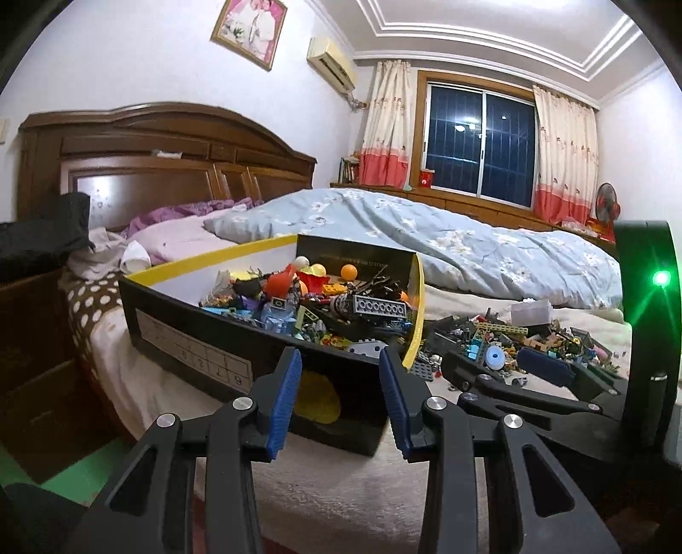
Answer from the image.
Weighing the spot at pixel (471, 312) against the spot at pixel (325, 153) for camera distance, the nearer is the spot at pixel (471, 312).
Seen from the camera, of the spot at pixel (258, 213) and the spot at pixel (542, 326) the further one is the spot at pixel (258, 213).
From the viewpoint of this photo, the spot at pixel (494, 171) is 240.5cm away.
